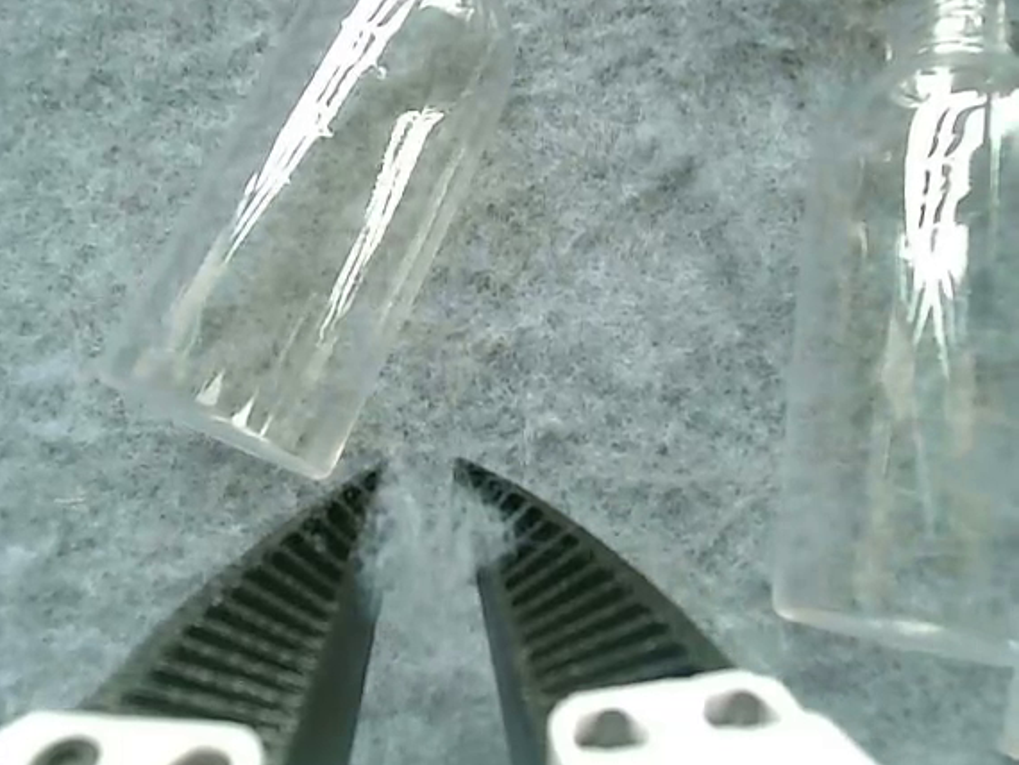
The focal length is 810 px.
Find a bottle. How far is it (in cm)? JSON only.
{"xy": [898, 533], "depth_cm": 14.3}
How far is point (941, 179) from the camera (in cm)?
15.6
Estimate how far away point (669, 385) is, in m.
0.15
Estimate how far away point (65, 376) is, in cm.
16.2
